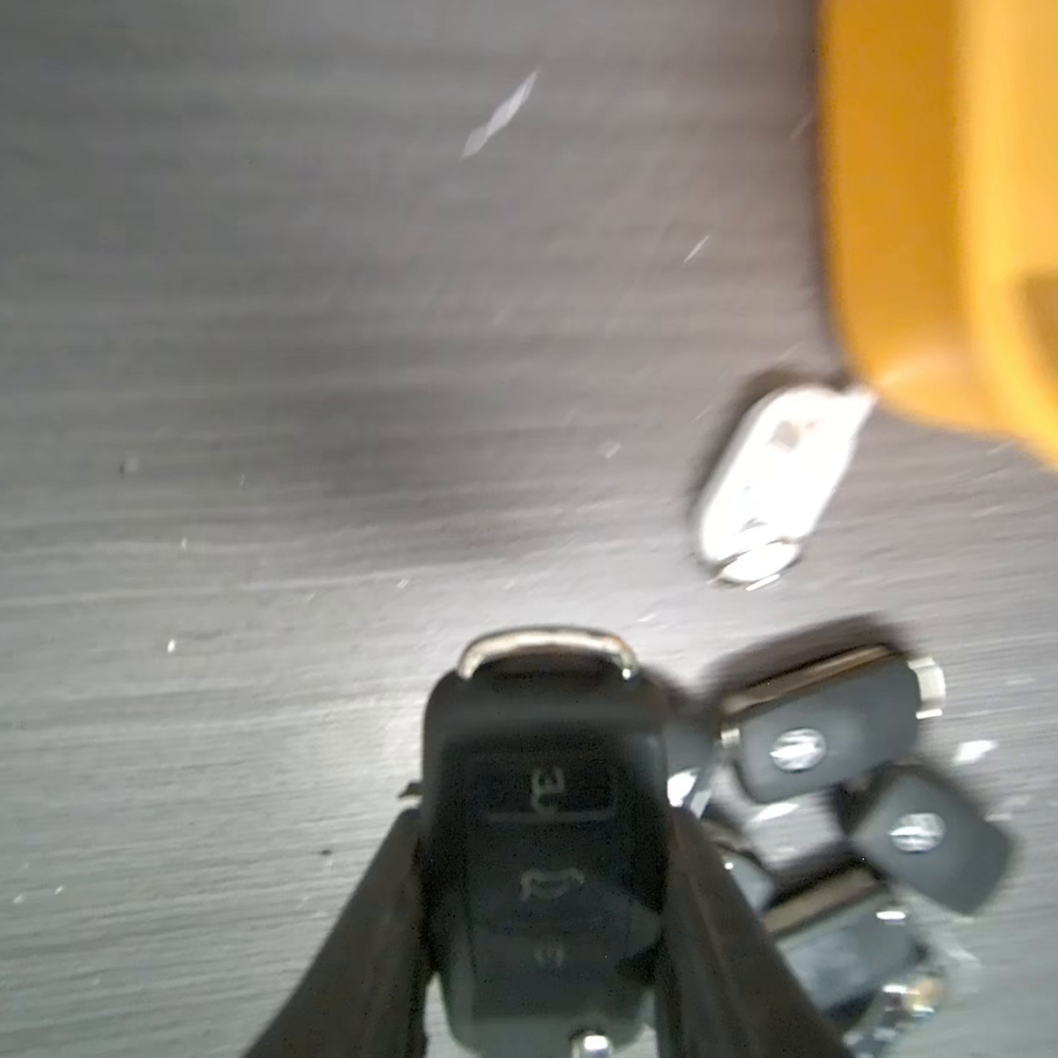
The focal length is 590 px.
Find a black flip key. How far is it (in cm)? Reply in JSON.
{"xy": [811, 729], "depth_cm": 17.3}
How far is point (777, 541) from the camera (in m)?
0.17
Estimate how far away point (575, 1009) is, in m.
0.07
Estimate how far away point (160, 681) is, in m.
0.16
